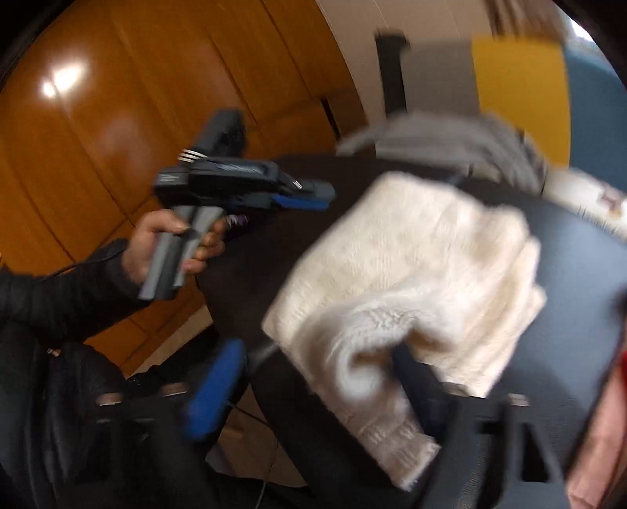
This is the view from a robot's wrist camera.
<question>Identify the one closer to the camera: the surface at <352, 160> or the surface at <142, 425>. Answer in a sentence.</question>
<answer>The surface at <142, 425> is nearer.</answer>
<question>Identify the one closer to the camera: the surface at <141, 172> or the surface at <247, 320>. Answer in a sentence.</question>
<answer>The surface at <247, 320> is nearer.</answer>
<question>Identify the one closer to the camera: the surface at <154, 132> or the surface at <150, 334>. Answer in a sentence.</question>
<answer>The surface at <154, 132> is nearer.</answer>
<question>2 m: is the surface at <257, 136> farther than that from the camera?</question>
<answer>no</answer>
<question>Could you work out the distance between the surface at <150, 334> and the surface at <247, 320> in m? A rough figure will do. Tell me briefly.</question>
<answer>Close to 1.25 m.</answer>
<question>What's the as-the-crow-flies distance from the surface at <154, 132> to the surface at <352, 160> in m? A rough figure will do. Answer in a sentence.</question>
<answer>The distance is about 0.94 m.</answer>
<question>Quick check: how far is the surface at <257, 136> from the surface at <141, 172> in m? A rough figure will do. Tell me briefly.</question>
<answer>roughly 0.62 m</answer>
